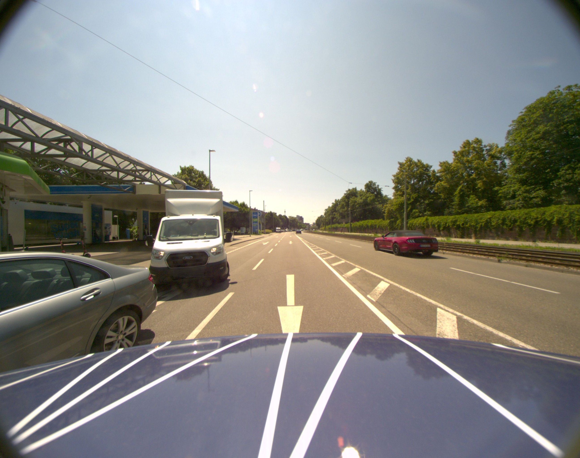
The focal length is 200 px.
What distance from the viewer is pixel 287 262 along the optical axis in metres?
10.3

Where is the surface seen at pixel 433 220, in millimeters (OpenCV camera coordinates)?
(20591, -1527, 29564)

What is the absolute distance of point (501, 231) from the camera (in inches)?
804

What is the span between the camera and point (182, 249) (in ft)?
18.0

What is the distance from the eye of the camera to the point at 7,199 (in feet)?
29.7

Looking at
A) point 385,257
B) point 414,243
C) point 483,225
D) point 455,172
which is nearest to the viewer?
point 414,243

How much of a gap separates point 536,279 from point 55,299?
11.0 m

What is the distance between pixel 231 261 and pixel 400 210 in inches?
1413

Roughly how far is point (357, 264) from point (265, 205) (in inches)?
2585

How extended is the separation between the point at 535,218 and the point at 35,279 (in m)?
28.0

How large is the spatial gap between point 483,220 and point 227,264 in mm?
26791

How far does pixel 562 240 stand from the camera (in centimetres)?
1593

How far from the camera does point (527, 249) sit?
45.0 ft

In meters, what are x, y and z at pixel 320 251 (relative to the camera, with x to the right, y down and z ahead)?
(2.09, 1.45, 14.42)

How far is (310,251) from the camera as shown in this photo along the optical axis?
1505cm

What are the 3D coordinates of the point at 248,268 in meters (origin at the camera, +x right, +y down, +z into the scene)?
(-1.92, 1.67, 9.21)

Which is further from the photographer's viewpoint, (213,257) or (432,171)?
(432,171)

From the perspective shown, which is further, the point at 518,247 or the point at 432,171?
the point at 432,171

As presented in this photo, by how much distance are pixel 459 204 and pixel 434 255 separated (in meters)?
25.5

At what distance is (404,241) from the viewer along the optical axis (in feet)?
34.5

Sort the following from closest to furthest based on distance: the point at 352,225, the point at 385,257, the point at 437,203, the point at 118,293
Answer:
the point at 118,293
the point at 385,257
the point at 437,203
the point at 352,225

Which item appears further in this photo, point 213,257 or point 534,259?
point 534,259

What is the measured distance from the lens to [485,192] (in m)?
30.1
